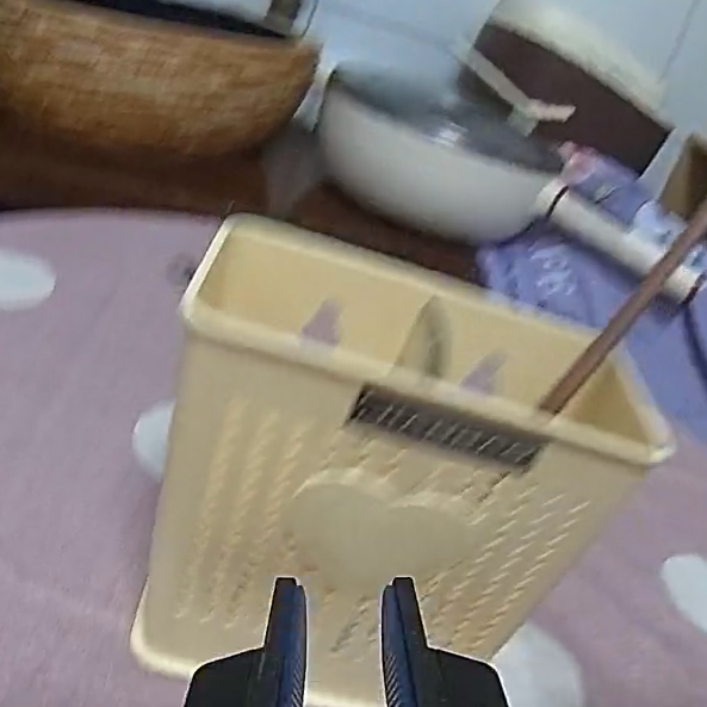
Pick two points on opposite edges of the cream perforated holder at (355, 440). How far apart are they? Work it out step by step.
Physical size ≈ 12.8 cm
Edges: (170, 437), (600, 530)
Size in the image = √((600 - 170)² + (530 - 437)²) = 440 px
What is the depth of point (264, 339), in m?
0.177
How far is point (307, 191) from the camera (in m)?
0.764
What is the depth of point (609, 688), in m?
0.321
